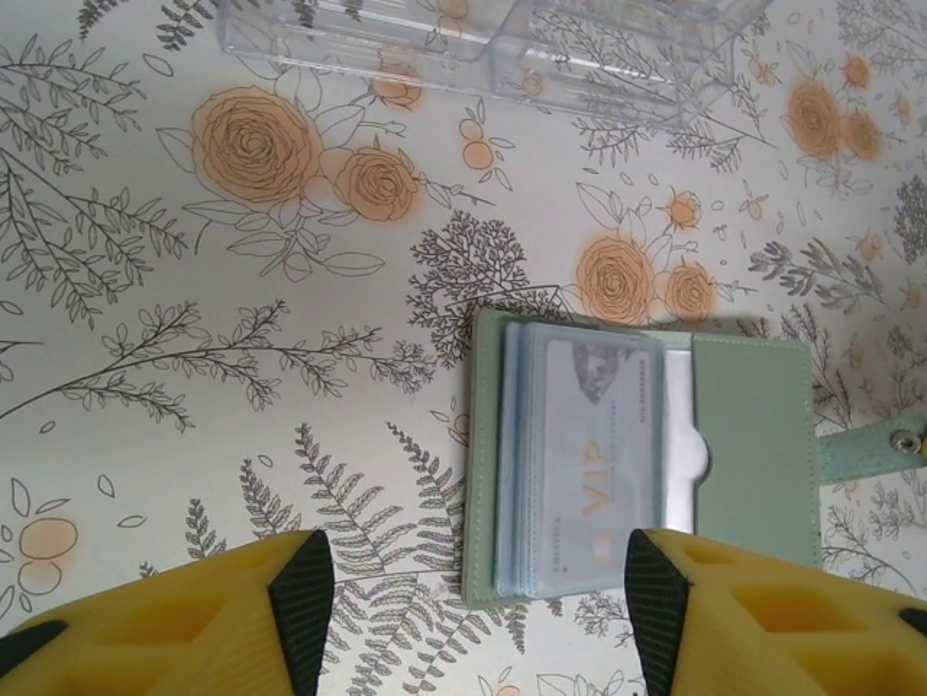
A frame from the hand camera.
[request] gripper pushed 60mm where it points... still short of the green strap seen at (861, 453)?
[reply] Yes.
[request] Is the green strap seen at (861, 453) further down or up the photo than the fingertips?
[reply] Up.
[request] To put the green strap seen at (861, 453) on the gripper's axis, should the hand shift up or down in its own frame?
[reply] Down.
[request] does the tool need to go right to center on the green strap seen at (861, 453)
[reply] Yes.
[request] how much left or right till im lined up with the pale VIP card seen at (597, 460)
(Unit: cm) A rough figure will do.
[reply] 5cm to the right.
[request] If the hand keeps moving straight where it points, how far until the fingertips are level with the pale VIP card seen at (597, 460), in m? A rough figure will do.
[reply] 0.11m.
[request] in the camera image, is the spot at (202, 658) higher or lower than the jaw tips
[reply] Lower.
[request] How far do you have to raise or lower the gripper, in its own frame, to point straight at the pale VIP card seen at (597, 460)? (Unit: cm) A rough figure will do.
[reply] 6cm down.
